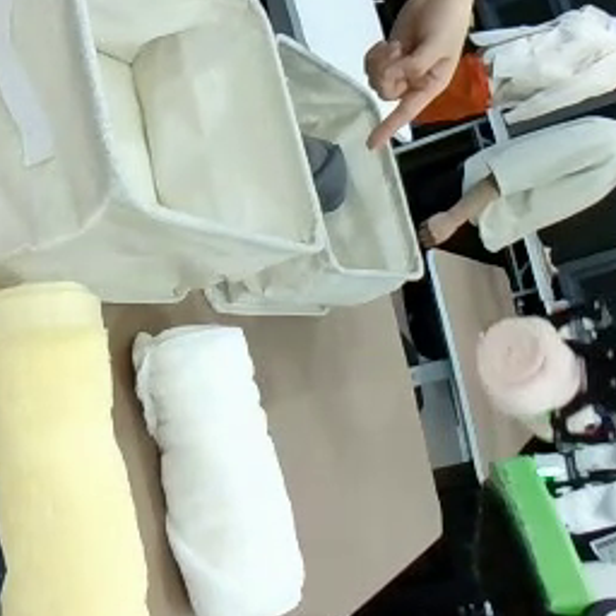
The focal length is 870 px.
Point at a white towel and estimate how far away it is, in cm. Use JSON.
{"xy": [232, 530], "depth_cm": 55.5}
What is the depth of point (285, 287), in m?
0.731
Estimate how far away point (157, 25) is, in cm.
65.7
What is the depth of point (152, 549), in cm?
56.6
